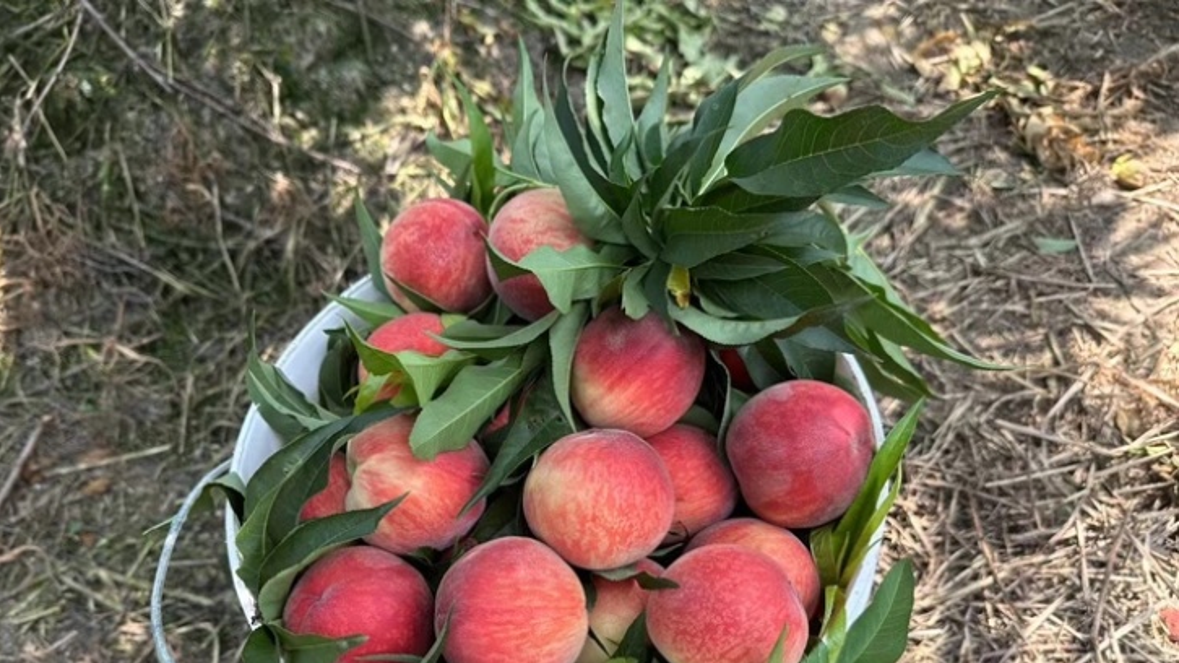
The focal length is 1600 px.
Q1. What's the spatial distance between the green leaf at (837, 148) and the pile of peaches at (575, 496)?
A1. Just about 20.0 centimetres.

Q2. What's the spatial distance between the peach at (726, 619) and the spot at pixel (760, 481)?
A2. Just about 9.5 centimetres.

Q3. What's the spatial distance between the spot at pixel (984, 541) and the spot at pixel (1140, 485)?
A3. Just about 10.6 centimetres.

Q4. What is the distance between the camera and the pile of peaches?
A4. 76.4 centimetres.

